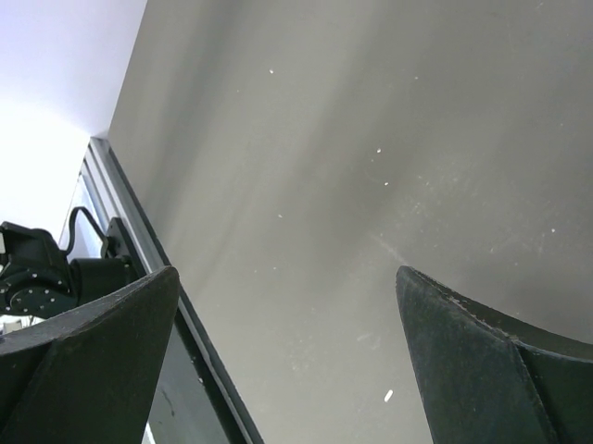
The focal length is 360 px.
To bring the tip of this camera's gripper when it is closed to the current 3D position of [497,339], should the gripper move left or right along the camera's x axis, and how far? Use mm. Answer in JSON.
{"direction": "right", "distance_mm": 47}

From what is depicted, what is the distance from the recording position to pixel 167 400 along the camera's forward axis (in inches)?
14.63

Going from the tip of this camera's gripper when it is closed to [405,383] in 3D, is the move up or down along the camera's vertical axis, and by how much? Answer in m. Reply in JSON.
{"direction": "down", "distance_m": 0.068}

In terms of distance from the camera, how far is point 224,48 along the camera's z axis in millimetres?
346

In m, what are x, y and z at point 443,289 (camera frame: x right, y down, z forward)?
(0.047, 0.021, 0.116)

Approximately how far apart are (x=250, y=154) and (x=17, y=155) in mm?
497

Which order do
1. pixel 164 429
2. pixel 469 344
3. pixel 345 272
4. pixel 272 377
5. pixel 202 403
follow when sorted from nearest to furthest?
1. pixel 469 344
2. pixel 345 272
3. pixel 272 377
4. pixel 202 403
5. pixel 164 429

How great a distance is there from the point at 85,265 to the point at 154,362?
1.115 feet

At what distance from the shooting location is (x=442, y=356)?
105 millimetres

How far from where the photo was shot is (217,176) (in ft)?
1.120

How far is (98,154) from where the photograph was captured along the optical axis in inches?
22.86

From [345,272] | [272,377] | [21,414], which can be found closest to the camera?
[21,414]

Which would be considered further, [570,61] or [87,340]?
[570,61]

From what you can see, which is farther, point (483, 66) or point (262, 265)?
point (262, 265)

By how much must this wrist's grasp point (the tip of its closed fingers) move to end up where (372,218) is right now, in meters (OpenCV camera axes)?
(0.050, -0.024, 0.072)

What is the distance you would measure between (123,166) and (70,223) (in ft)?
0.355

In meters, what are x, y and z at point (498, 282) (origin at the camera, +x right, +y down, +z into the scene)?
(0.096, 0.027, 0.171)

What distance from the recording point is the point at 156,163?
17.15 inches

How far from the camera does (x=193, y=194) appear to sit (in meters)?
0.371

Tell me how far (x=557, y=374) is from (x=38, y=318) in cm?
43.7

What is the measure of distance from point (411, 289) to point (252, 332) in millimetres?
191

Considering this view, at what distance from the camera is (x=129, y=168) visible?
1.615ft

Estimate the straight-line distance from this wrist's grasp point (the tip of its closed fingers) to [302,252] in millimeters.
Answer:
111

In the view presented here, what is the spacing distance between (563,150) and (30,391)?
0.648 ft

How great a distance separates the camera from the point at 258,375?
0.936 ft

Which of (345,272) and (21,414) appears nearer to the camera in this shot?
(21,414)

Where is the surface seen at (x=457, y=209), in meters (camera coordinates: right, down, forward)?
(0.083, -0.008, 0.186)
